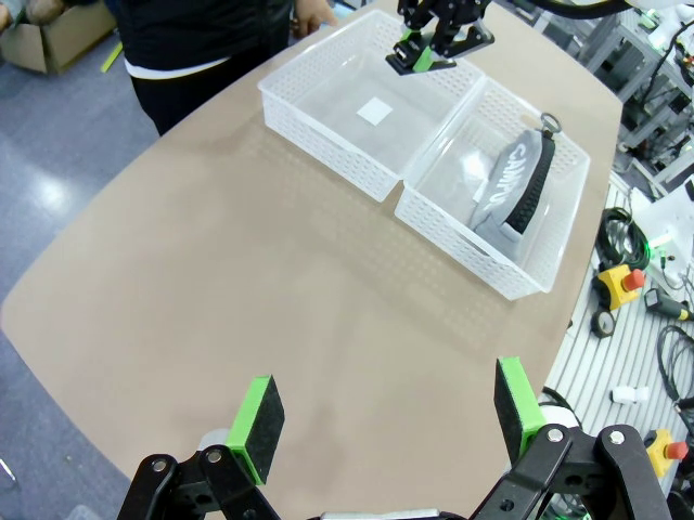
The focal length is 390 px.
the spot at <554, 217>-the spot at <369, 160> closer to camera	the spot at <369, 160>
farther from camera (the spot at <38, 111> vs the spot at <252, 101>)	the spot at <38, 111>
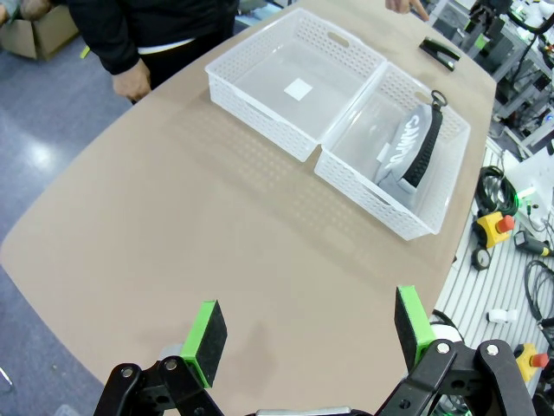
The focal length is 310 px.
the spot at <191, 155>-the spot at <31, 127> closer to camera	the spot at <191, 155>
farther from camera (the spot at <527, 48> vs the spot at <182, 246>)	the spot at <527, 48>
